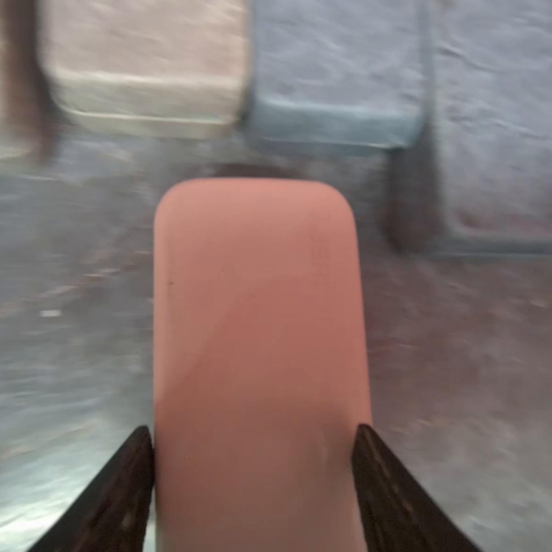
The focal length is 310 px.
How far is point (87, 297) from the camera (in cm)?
12.1
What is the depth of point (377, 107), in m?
0.11
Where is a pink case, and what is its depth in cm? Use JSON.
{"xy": [261, 333], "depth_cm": 9.4}
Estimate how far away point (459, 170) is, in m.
0.11
